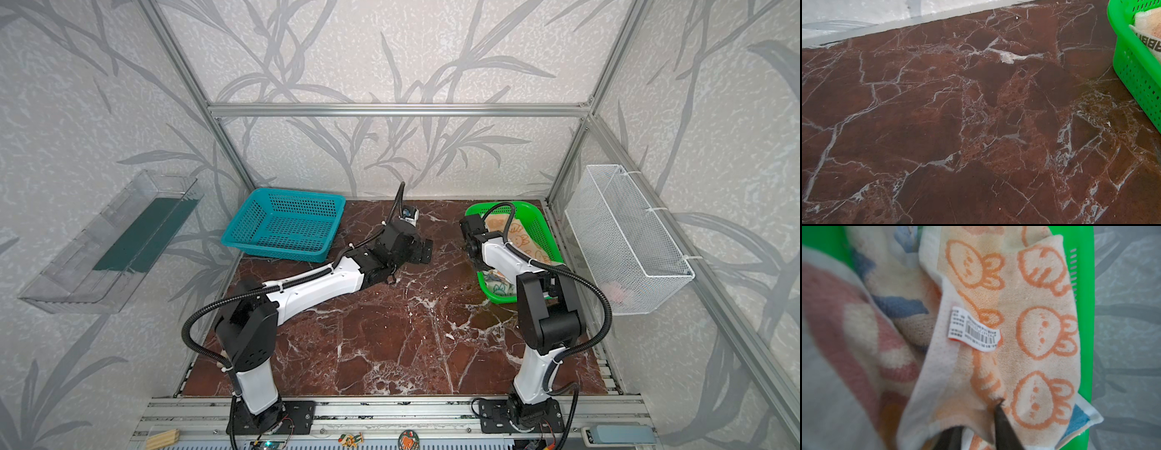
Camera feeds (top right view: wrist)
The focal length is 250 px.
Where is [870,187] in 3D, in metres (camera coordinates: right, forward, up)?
(-0.113, 0.304, -0.074)

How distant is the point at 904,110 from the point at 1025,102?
15.4 centimetres

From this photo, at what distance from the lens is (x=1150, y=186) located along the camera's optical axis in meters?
0.264

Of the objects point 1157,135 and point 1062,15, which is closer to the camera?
point 1157,135

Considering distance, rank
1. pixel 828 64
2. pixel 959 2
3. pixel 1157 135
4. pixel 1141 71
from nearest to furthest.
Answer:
pixel 1141 71
pixel 1157 135
pixel 828 64
pixel 959 2

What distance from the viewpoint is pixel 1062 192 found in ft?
0.902

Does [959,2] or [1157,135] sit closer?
[1157,135]

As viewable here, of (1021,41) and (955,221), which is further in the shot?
(1021,41)

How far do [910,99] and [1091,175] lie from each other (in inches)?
9.55

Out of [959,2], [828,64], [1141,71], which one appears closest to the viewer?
[1141,71]

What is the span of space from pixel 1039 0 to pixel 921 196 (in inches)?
13.21

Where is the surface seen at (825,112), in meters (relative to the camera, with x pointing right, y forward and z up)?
(-0.186, 0.355, 0.002)

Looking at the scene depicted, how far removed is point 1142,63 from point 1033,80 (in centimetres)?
14.6

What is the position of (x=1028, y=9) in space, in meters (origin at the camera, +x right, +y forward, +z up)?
(0.081, 0.412, 0.162)

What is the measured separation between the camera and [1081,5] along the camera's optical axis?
408 millimetres

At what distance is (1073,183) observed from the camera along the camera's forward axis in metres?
0.278

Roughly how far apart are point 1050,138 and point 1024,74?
0.319ft

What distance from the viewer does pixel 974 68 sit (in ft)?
1.202

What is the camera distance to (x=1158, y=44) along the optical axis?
0.228m

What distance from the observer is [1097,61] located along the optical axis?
35.2cm

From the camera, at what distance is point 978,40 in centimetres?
39.0

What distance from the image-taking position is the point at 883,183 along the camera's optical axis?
0.999 feet
